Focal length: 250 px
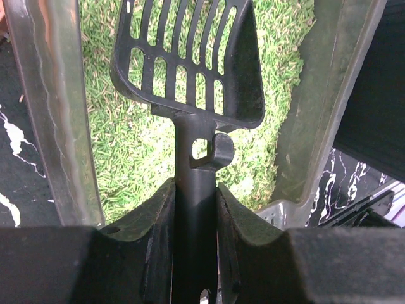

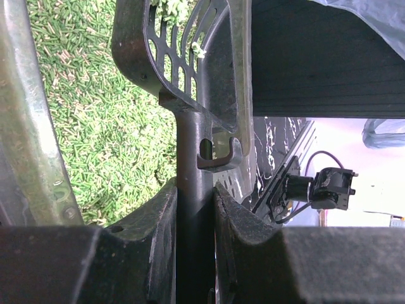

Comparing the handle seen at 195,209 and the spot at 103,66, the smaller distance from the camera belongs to the handle seen at 195,209.
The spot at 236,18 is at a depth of 26 cm.
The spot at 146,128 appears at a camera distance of 26 cm.
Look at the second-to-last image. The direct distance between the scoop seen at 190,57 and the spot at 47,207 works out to 19 cm.
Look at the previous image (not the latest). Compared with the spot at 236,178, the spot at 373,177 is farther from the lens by 22 cm.
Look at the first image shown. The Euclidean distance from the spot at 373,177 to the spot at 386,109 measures 35 cm.
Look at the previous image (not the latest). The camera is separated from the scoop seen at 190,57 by 17 cm.
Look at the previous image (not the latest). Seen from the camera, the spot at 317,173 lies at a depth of 26 cm.
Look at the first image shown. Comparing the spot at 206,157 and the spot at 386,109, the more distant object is the spot at 386,109.
